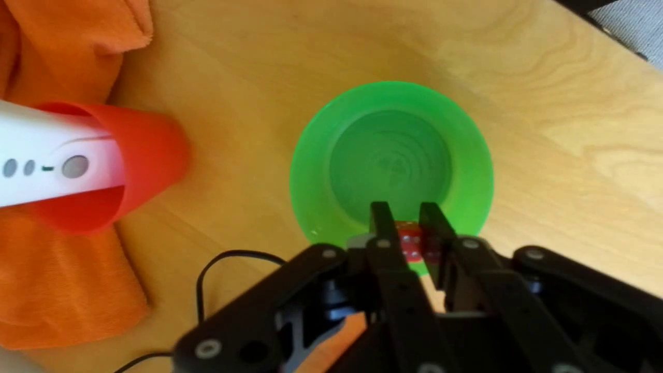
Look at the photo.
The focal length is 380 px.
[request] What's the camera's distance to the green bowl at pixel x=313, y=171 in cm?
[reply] The green bowl at pixel x=313, y=171 sits 25.8 centimetres from the camera.
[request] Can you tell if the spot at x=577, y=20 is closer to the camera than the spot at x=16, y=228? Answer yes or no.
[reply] Yes
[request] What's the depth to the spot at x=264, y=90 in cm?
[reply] Along the camera's viewing axis, the spot at x=264, y=90 is 27.0 centimetres out.
